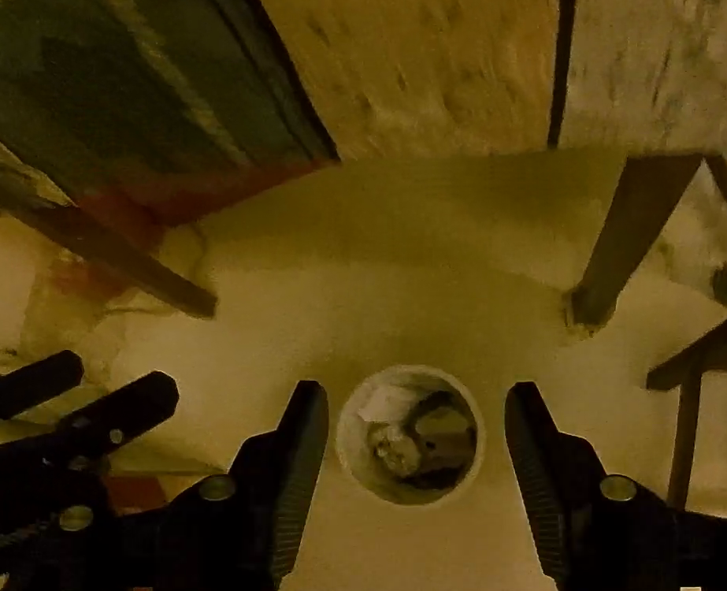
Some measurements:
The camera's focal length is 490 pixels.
The extra depth of the spot at pixel column 487, row 343 over the spot at pixel column 461, row 41 is fifty-one centimetres.
From the viewpoint of this photo, the spot at pixel column 640, row 117 is twenty-two centimetres away.
Of the two, the spot at pixel column 116, row 171 and the spot at pixel column 204, row 262, the one nearest the camera is the spot at pixel column 116, row 171.
From the viewpoint of this photo, the spot at pixel column 685, row 522 is seven centimetres away.
Measured from the camera, the spot at pixel column 72, row 291 is eighty-six centimetres away.
The actual distance between the spot at pixel column 640, row 117 and the spot at pixel column 116, row 171 is close to thirty-six centimetres.
